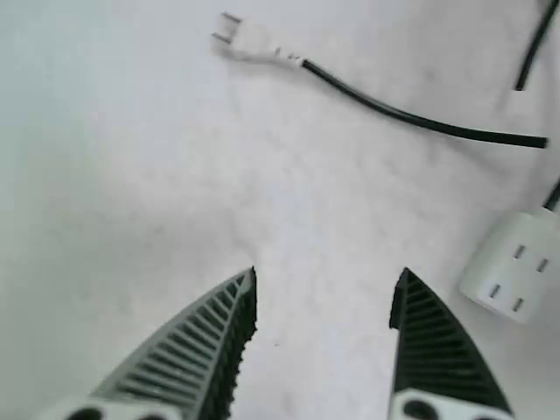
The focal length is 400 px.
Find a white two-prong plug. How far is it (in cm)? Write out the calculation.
Pixel: (246, 38)
Edges: (219, 27), (298, 66)
Size in pixels = √((298 - 219)² + (66 - 27)²) = 88 px
Real size ≈ 4.4 cm
Depth = focal length · real size / size in pixels = 400 · 4.4 / 88 = 20.0 cm
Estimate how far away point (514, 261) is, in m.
0.196
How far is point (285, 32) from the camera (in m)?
0.195
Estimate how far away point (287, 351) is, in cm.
21.4
